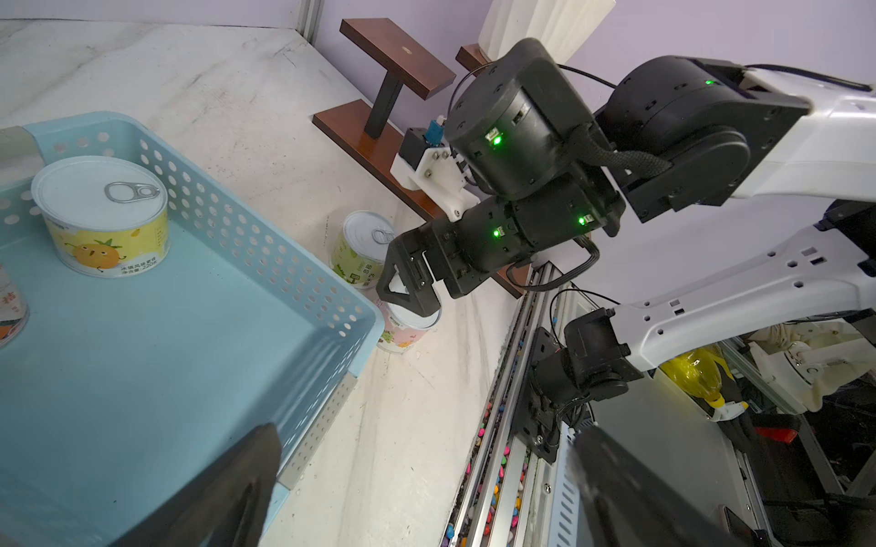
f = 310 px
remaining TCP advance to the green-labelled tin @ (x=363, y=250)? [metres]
about 0.268 m
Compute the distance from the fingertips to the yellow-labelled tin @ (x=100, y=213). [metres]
about 0.305 m
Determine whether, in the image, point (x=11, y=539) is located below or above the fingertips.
below
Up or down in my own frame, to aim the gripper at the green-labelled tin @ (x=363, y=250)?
down
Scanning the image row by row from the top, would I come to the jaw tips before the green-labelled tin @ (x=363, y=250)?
nope
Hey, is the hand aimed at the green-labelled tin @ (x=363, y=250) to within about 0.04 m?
nope
